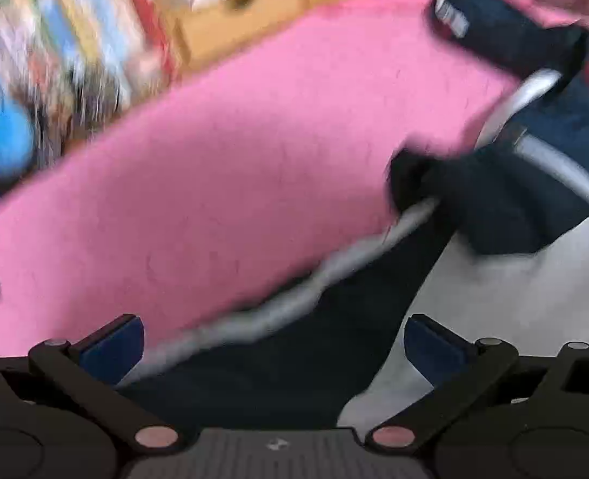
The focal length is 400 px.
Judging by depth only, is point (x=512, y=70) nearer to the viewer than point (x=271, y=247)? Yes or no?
No
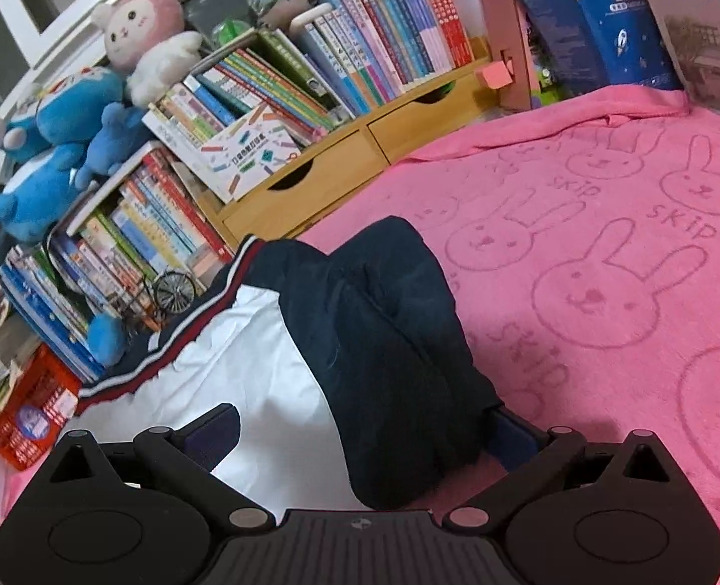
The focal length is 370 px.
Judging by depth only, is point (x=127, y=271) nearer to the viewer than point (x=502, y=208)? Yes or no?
No
